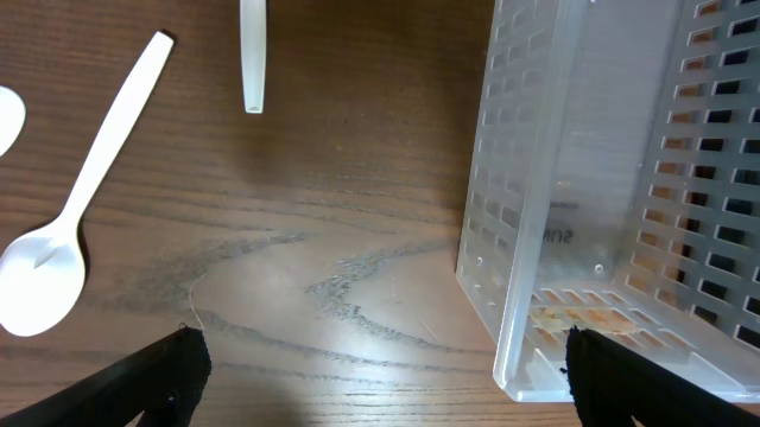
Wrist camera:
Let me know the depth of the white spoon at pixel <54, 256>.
around 184 mm
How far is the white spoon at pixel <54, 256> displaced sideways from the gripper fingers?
left by 158 mm
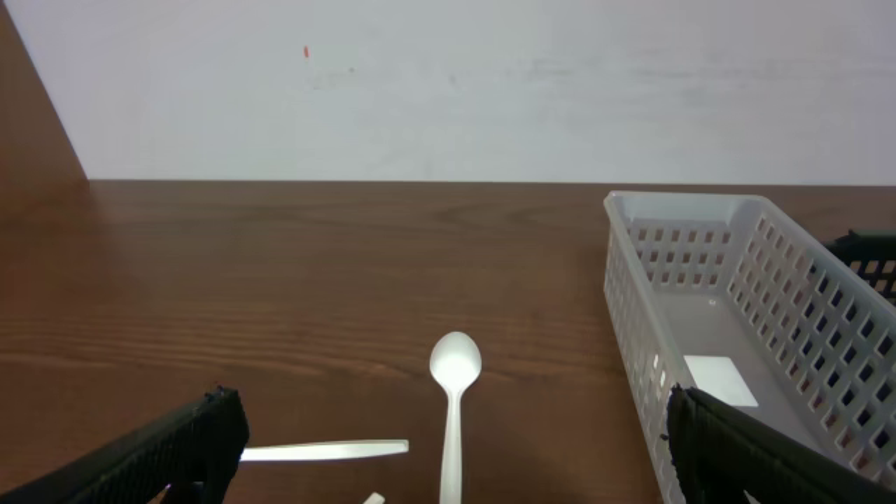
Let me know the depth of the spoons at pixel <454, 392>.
around 305 mm
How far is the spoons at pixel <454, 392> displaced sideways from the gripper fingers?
right by 2 mm
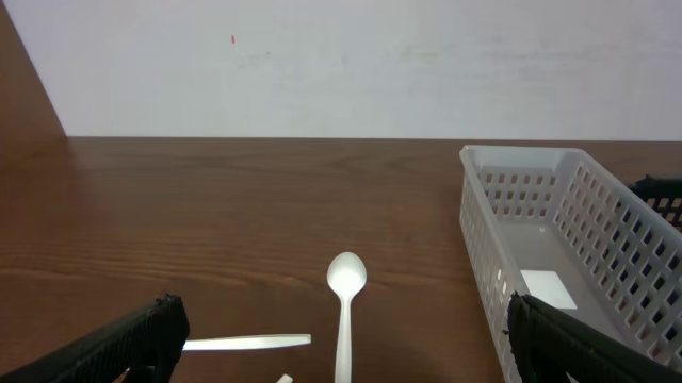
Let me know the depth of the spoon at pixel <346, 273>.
around 319 mm
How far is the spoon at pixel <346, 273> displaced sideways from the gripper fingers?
right by 3 mm
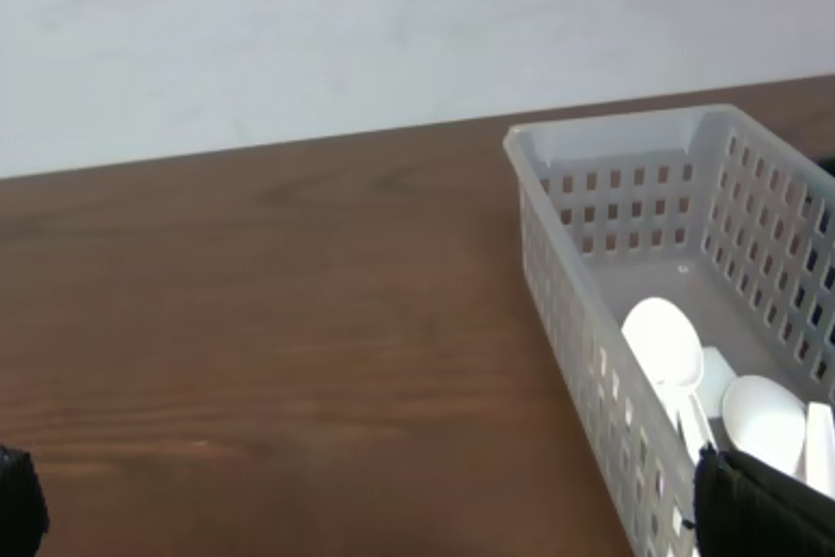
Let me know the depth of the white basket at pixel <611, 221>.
around 402 mm
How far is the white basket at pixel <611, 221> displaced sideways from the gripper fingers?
right by 144 mm
